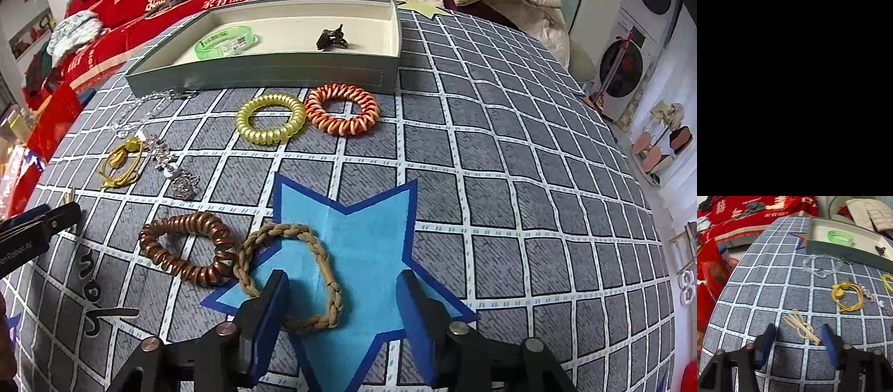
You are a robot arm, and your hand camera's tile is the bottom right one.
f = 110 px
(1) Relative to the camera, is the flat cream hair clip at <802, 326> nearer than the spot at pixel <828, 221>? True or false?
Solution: True.
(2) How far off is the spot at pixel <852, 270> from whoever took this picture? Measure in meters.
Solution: 0.186 m.
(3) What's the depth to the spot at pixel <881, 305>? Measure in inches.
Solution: 5.2 in.
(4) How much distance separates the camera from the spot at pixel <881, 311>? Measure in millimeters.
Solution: 132 mm.
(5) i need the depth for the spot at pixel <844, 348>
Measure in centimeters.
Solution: 7.0 cm.
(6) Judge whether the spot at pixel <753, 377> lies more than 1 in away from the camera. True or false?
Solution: True.
